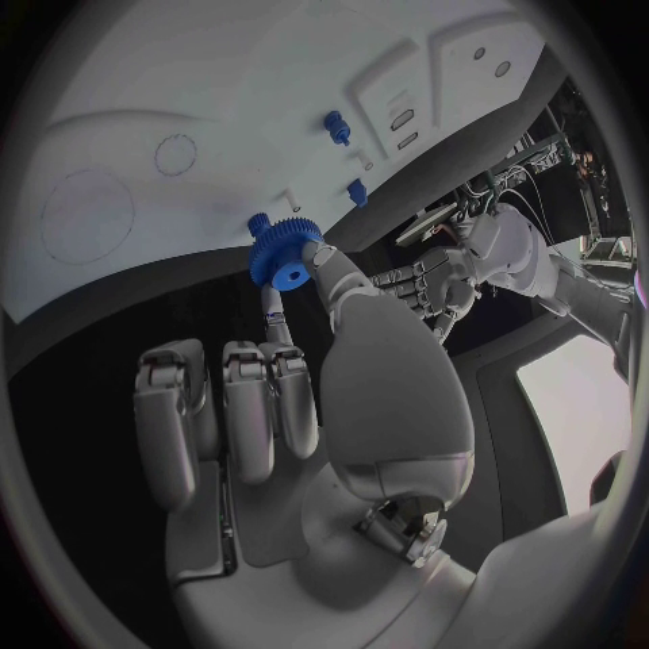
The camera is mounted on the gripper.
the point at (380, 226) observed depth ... 19 in
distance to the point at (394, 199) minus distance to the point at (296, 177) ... 7 in
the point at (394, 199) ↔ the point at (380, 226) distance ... 6 in
